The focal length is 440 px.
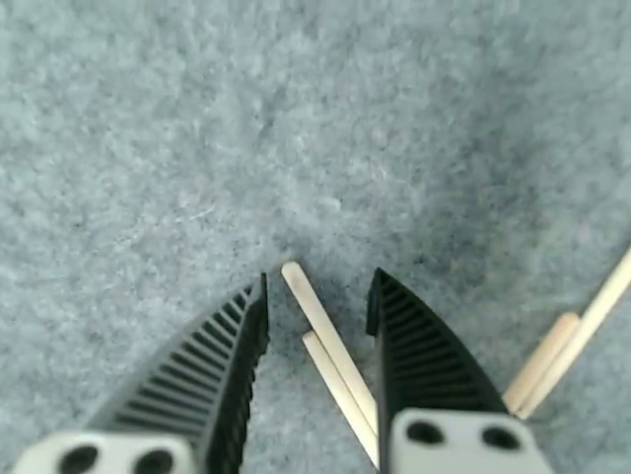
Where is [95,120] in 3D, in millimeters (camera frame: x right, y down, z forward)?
(-57, -31, 117)

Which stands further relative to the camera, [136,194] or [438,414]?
[136,194]

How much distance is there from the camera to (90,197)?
0.399ft

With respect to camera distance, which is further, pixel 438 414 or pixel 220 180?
pixel 220 180

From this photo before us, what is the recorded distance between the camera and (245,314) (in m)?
0.109

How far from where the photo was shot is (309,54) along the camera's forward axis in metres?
0.118

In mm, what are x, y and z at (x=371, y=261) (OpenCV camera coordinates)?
(17, 7, 135)

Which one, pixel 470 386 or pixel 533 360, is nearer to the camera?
pixel 470 386

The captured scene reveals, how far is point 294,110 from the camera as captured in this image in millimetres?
121

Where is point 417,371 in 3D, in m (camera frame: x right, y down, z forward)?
(0.021, 0.027, 0.091)

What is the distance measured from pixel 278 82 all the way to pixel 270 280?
56 mm

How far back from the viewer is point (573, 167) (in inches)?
5.32

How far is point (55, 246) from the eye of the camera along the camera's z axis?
0.408ft

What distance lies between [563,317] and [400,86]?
0.303 feet

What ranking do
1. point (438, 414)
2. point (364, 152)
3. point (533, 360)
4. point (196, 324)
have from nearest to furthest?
point (438, 414), point (196, 324), point (364, 152), point (533, 360)

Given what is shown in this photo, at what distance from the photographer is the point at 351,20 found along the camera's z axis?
11.7 cm

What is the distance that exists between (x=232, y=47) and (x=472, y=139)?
2.82 inches

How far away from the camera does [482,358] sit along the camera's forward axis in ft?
0.487

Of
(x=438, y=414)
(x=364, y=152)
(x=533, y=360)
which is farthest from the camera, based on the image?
(x=533, y=360)

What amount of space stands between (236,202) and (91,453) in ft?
0.236

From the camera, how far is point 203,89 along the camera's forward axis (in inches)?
4.63

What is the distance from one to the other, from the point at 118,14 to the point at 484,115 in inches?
3.97

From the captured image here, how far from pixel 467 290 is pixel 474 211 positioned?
0.083 ft
